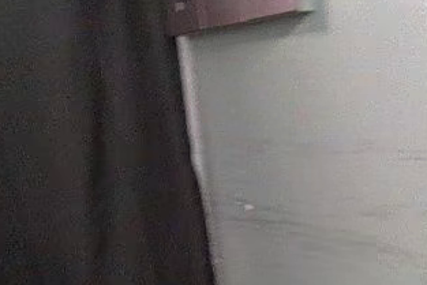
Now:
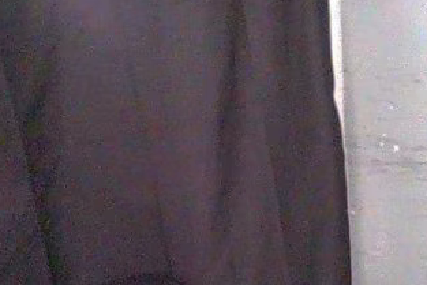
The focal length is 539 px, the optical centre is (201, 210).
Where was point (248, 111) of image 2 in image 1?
[117, 176]
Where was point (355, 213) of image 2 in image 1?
[218, 262]
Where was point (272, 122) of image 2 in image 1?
[139, 185]
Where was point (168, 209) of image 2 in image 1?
[46, 271]
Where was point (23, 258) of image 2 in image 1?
out of view
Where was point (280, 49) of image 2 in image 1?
[142, 120]
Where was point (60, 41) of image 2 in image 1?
out of view
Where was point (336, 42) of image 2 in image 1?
[193, 112]
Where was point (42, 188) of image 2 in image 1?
out of view
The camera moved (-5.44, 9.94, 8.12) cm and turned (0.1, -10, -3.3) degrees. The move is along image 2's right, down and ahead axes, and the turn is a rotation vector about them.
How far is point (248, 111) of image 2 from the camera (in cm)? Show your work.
In image 1: (117, 176)
Lens distortion: small
With the camera's turn undone = (117, 176) rotated by (-0.1, 10, 3.3) degrees = (214, 175)
Parallax in y = 175 - 111 = 64 px
Pixels from centre = 175 - 210 = -35 px
Depth = (focal length * move down - pixels from centre * move ahead) / parallax = (539 * 9.94 - (-35) * 8.12) / 64 = (5357.66 - (-284.2)) / 64 = 5641.86 / 64 = 88.2 cm
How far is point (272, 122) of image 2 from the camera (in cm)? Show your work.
In image 1: (139, 185)
Lens distortion: small
With the camera's turn undone = (139, 185) rotated by (-0.1, 10, 3.3) degrees = (235, 185)
Parallax in y = 185 - 122 = 63 px
Pixels from centre = 185 - 210 = -25 px
Depth = (focal length * move down - pixels from centre * move ahead) / parallax = (539 * 9.94 - (-25) * 8.12) / 63 = (5357.66 - (-203)) / 63 = 5560.66 / 63 = 88.3 cm
